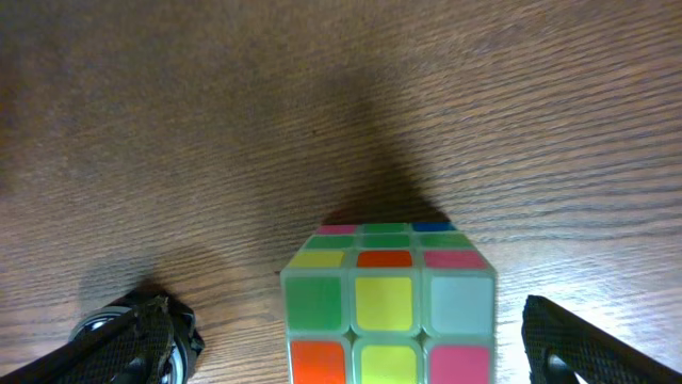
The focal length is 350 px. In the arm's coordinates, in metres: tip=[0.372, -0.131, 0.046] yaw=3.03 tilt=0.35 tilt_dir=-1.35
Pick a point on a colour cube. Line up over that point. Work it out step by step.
Colour cube: at (389, 282)
Where the gripper would land: (337, 317)
Offset right in the image ≈ 0.014 m
Offset up in the image ≈ 0.013 m
Image right, in the arm's axes = (cos(yaw), sin(yaw)) = (cos(3.03), sin(3.03)) = (-0.994, 0.111)
Image up, in the arm's axes = (-sin(yaw), cos(yaw)) = (-0.111, -0.994)
Move = offset right · image right + offset up · image up = 0.014 · (-0.994, 0.111) + 0.013 · (-0.111, -0.994) = (-0.015, -0.011) m
Goal = tip + move = (0.372, -0.131) + (-0.015, -0.011) = (0.357, -0.142) m
Distance to move = √((-0.015)² + (-0.011)²) = 0.019 m
Already lined up (within 0.02 m)? 0.019 < 0.02, so yes
